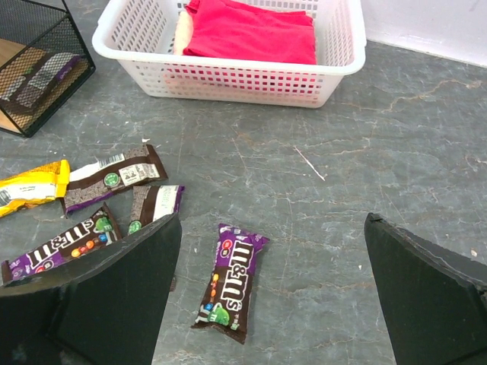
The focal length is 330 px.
Q1. which direction does the yellow candy bag at (33,188) need to be dragged to reach the red cloth at (242,32), right or left? Return JSON.
A1. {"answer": "right"}

Q2. In screen terms, is the yellow candy bag at (33,188) up or down from the red cloth at (242,32)? Return JSON.
A2. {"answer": "down"}

